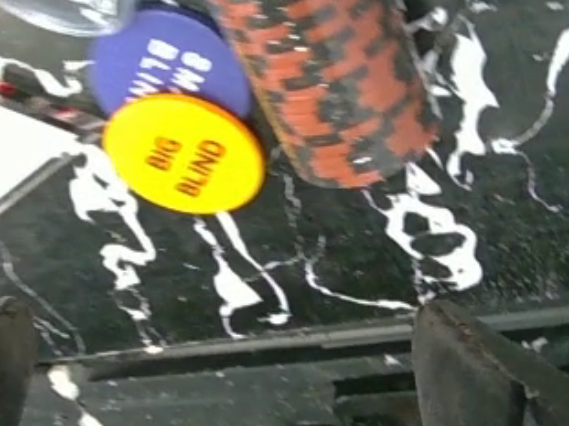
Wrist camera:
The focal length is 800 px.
> Tell me how far into the scene the surface at x=306, y=319 sits, measured from the camera. (in millimetres) Return JSON.
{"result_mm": 292}
> Determine the distance from the surface at x=277, y=342 to the surface at x=101, y=30. (in millimetres) Return JSON.
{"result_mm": 143}
> Let me know the depth of the surface at x=542, y=351. (in millimetres) Return JSON.
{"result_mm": 281}
